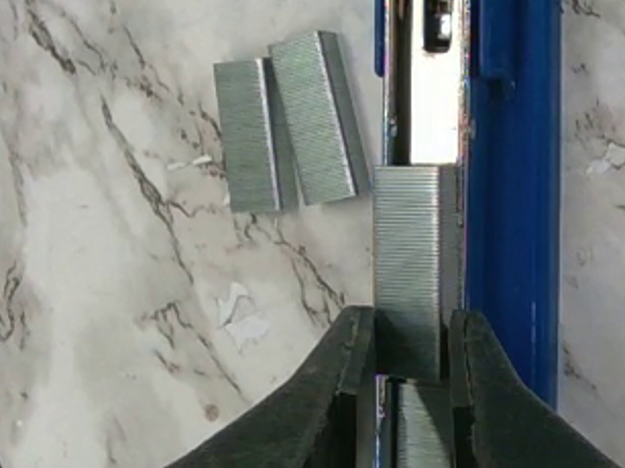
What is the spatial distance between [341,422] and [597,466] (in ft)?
0.10

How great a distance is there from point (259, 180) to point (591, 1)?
7.8 centimetres

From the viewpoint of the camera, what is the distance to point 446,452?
15.1cm

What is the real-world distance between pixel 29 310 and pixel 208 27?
0.09 metres

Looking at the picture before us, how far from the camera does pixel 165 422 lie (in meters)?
0.23

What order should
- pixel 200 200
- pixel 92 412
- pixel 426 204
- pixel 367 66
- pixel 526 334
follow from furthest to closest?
1. pixel 92 412
2. pixel 200 200
3. pixel 367 66
4. pixel 526 334
5. pixel 426 204

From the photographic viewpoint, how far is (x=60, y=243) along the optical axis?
9.10 inches

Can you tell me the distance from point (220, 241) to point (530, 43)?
0.09 m

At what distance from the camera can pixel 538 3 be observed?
15.6 cm

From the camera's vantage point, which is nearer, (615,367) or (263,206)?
(615,367)

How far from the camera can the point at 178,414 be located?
22.3cm

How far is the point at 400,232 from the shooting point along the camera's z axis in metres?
0.15

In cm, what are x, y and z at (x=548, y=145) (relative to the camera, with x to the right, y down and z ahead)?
(4.5, -1.7, 16.2)

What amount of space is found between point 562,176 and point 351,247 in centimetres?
4.9

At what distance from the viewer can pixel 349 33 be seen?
0.19 meters

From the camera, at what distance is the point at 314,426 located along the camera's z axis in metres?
0.09

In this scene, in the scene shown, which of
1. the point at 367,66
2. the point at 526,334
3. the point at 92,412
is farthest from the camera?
the point at 92,412

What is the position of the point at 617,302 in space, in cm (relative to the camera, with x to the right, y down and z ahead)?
(6.1, 1.4, 16.9)

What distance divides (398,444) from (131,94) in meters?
0.11

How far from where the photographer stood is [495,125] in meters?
0.16

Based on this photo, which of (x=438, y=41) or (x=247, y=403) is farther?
(x=247, y=403)

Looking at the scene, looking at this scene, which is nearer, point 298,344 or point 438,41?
point 438,41

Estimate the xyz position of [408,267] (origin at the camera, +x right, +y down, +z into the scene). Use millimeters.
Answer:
(16, 6, 147)
